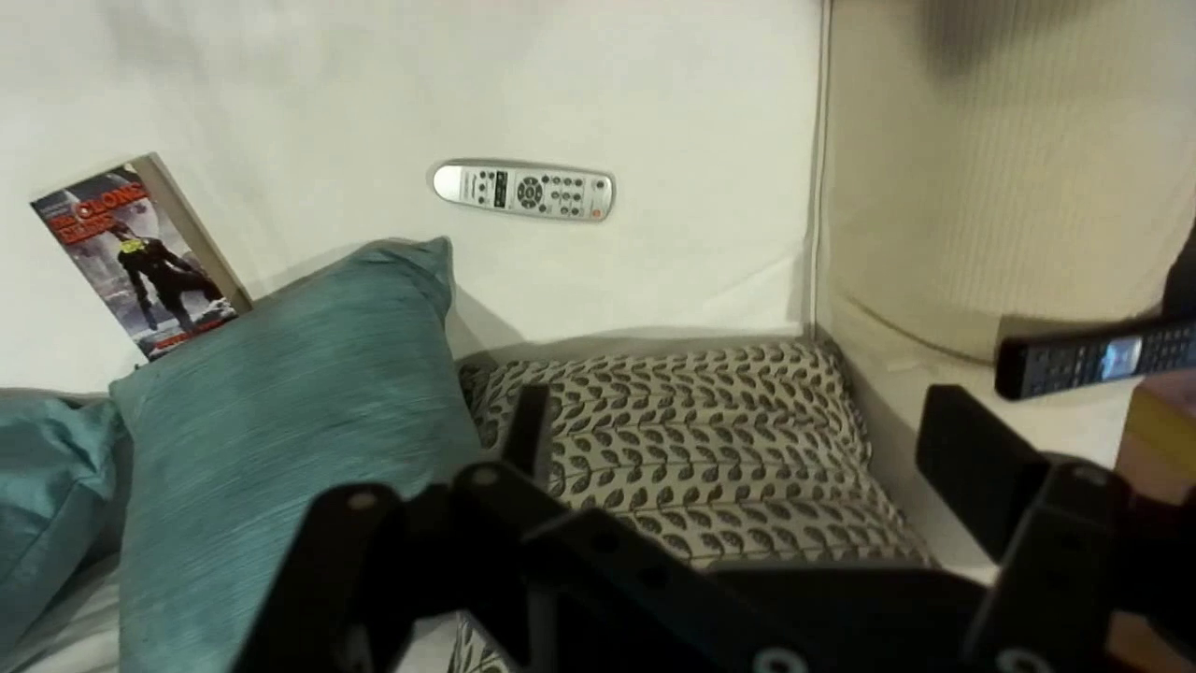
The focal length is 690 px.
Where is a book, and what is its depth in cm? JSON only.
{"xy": [122, 221], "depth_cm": 60.1}
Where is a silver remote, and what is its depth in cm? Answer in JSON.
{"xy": [537, 190], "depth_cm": 64.8}
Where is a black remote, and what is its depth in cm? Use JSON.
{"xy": [1057, 363], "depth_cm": 52.1}
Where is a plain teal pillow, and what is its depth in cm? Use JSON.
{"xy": [305, 403], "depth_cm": 56.8}
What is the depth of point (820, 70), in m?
0.64
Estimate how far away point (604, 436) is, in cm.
59.4
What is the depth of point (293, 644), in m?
0.08
